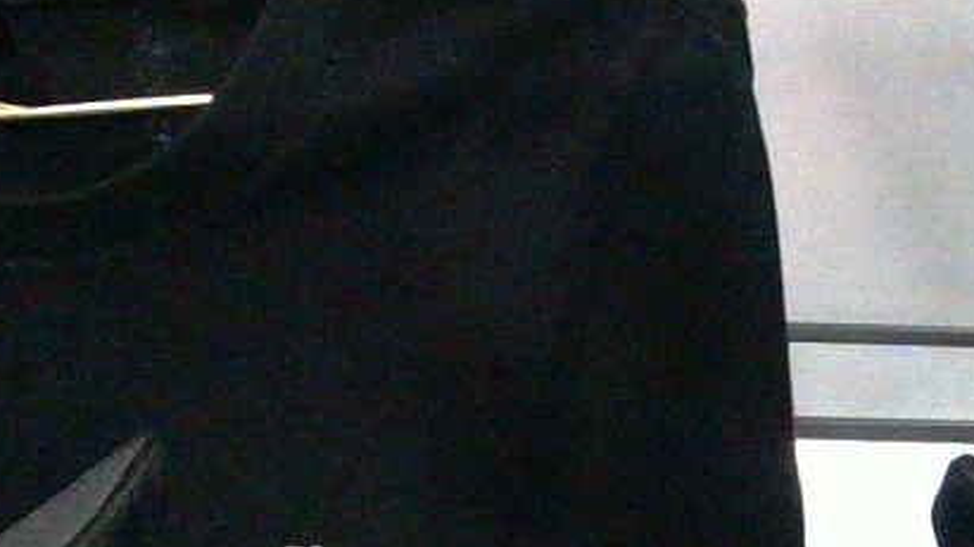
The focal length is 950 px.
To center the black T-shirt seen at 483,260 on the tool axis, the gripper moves 0.3 cm left and 5.2 cm down.
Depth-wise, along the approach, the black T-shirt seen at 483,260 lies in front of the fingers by 14.7 cm.
